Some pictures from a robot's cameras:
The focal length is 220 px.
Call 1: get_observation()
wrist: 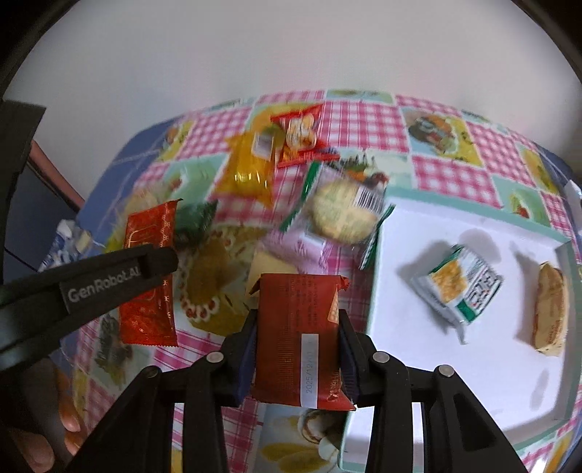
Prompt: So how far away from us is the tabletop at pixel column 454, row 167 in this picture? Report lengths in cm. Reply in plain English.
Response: Close to 21.6 cm.

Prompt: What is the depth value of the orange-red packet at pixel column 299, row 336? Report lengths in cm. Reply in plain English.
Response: 10.0 cm from the camera.

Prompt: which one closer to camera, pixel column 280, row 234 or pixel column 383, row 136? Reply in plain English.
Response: That would be pixel column 280, row 234.

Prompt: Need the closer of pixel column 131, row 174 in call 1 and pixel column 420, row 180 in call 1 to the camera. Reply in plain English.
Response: Pretty sure it's pixel column 420, row 180 in call 1.

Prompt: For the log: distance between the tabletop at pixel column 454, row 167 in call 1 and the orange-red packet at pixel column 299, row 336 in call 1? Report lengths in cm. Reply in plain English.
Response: Around 27.7 cm.

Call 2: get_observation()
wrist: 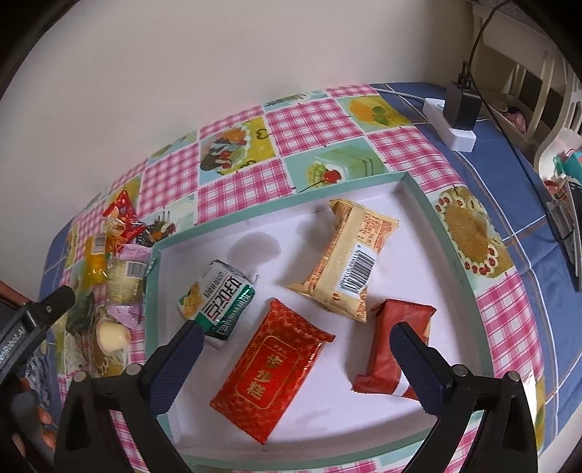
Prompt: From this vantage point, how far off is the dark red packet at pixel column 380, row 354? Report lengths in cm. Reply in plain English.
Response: Around 13.7 cm.

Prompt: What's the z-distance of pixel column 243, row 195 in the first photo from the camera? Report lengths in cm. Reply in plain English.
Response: That's 24.9 cm.

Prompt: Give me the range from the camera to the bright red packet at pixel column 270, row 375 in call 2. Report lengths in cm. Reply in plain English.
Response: Roughly 15.8 cm.

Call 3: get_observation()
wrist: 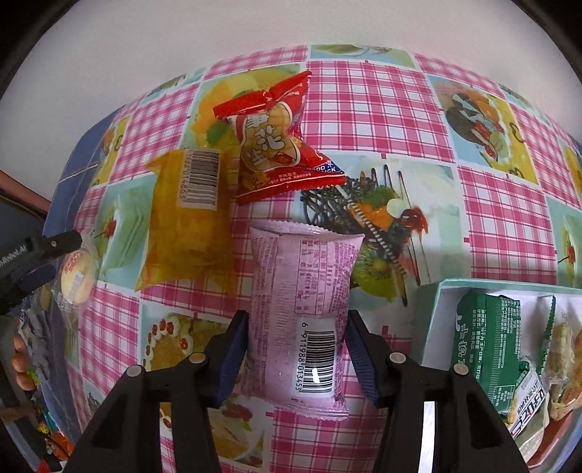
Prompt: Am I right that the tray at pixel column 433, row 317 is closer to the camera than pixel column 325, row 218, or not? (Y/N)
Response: Y

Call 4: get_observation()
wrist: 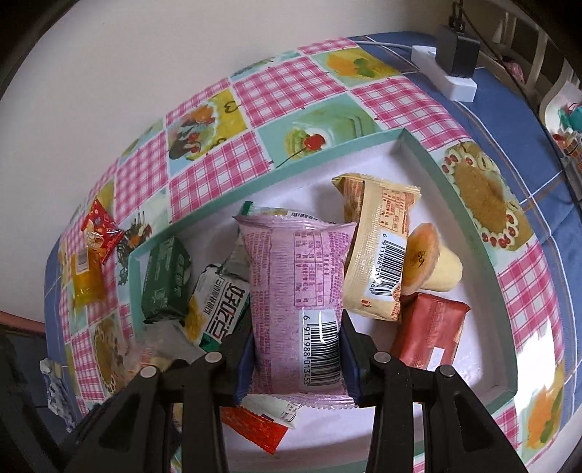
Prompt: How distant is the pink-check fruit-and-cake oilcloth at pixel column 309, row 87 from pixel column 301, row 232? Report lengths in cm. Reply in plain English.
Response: Around 23.7 cm.

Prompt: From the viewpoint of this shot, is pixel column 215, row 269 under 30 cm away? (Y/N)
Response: Y

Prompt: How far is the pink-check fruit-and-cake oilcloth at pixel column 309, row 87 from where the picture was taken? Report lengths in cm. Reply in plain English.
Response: Estimated at 22.3 cm.

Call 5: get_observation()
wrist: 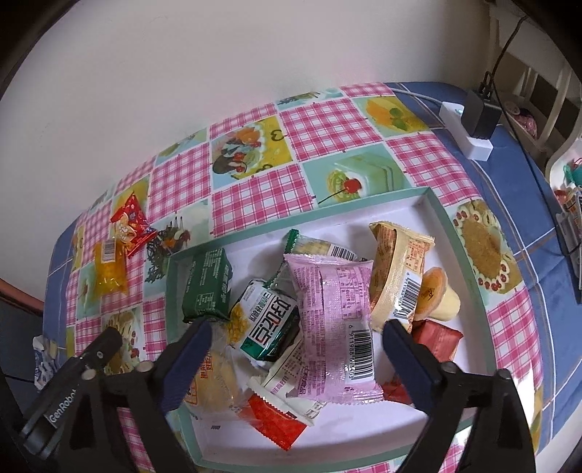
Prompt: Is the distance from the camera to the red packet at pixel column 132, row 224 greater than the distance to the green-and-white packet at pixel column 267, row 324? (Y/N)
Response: Y

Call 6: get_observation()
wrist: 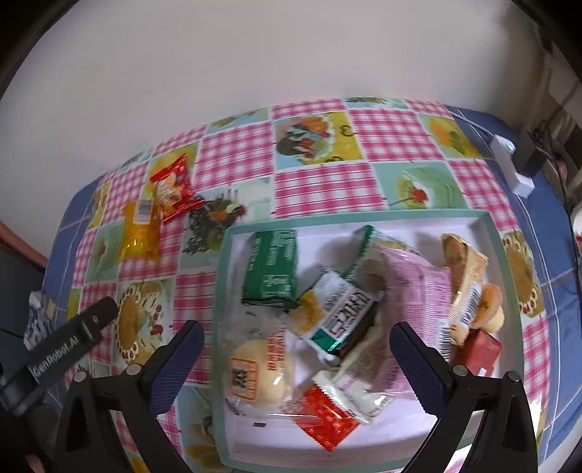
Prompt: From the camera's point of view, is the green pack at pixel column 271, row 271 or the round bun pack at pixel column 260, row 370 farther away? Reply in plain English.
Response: The green pack.

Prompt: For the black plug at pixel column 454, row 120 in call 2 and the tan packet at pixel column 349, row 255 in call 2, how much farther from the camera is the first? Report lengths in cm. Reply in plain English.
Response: Estimated 5.0 cm.

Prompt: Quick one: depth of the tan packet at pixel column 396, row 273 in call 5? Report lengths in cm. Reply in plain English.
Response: Maybe 15.3 cm.

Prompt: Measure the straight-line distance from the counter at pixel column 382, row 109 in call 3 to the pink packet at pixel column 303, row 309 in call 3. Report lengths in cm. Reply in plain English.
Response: I get 16.8 cm.

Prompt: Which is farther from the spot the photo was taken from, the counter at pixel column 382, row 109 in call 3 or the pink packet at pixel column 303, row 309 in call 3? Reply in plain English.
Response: That's the counter.

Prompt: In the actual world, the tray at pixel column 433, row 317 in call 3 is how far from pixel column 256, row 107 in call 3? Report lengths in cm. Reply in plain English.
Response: Close to 15.5 cm.

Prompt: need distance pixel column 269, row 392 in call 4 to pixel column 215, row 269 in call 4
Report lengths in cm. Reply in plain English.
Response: Approximately 10.4 cm.

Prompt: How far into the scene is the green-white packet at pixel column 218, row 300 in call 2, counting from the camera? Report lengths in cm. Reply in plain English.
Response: Estimated at 17.8 cm.

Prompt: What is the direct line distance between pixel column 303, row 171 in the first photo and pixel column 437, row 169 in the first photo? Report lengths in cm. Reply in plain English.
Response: Looks like 16.7 cm.

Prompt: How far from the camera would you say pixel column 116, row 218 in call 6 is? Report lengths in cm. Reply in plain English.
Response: The camera is 31.2 cm from pixel column 116, row 218 in call 6.

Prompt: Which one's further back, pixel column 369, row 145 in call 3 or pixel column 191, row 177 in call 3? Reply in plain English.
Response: Probably pixel column 369, row 145 in call 3.

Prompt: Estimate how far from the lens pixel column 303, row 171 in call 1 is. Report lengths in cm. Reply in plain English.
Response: 24.9 cm or so.

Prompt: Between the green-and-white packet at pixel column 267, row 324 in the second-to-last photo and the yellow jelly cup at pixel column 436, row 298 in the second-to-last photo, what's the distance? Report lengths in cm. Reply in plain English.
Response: About 13.6 cm.

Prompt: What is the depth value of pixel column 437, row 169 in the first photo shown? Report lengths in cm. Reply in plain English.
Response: Depth: 21.9 cm.

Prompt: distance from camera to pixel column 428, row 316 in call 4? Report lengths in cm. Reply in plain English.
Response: It's 11.4 cm away.

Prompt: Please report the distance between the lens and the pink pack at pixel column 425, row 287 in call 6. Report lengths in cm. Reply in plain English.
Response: Estimated at 12.4 cm.

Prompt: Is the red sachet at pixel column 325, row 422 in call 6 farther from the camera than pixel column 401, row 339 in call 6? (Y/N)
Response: Y

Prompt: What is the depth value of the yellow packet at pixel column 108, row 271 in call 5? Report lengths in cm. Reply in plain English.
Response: Around 23.5 cm.

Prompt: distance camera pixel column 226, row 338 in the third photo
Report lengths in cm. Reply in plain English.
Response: It's about 8.6 cm away.

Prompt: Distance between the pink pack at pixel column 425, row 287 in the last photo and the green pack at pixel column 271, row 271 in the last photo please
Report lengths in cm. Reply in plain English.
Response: About 11.7 cm apart.

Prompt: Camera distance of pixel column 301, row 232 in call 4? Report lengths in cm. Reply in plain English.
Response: Maybe 9.8 cm.

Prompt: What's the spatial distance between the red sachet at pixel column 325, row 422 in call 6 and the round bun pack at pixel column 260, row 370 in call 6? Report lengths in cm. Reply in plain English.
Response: Close to 7.7 cm.

